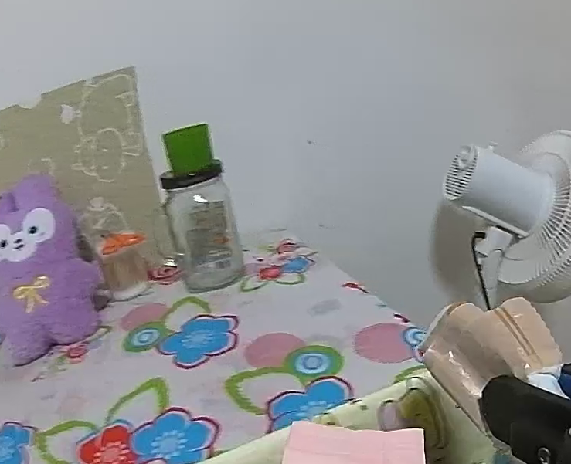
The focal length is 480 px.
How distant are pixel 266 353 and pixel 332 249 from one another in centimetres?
37.9

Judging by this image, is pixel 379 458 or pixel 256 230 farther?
pixel 256 230

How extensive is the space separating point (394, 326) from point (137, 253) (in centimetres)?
33.3

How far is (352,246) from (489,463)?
573 mm

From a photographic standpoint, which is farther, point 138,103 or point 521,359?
point 138,103

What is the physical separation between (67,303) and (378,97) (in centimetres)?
53.3

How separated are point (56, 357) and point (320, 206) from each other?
1.454ft

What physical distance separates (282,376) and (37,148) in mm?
449

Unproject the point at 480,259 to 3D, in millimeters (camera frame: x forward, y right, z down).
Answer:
(694, 300, 32)

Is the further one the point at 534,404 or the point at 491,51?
the point at 491,51

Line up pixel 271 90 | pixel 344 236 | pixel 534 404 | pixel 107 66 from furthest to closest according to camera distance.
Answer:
pixel 344 236 → pixel 271 90 → pixel 107 66 → pixel 534 404

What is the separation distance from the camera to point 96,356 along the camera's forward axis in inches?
18.26

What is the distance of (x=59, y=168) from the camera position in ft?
1.921

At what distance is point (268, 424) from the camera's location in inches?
12.72

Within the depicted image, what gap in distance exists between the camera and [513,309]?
0.129m

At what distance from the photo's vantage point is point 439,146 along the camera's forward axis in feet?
2.611

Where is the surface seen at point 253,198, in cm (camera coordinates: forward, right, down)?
(70.1, -4.8, -5.1)

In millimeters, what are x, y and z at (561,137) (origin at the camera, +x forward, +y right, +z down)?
(670, 428, -180)

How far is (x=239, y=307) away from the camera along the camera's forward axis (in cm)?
50.1

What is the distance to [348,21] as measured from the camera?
678mm

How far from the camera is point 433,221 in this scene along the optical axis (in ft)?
2.733

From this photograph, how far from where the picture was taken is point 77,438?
1.127 feet

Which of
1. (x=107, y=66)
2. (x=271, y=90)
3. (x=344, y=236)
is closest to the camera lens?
(x=107, y=66)
